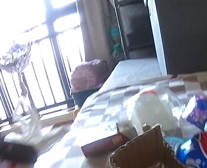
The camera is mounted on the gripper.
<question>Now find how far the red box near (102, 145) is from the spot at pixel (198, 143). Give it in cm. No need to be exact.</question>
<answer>16 centimeters</answer>
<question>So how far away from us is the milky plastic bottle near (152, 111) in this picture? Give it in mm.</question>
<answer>353 millimeters</answer>
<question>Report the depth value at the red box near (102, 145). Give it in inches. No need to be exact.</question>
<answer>13 inches</answer>
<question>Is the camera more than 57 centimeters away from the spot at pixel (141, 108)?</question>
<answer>no</answer>
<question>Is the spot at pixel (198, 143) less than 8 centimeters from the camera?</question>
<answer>no</answer>
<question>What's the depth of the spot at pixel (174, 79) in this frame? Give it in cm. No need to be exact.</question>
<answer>56 centimeters</answer>
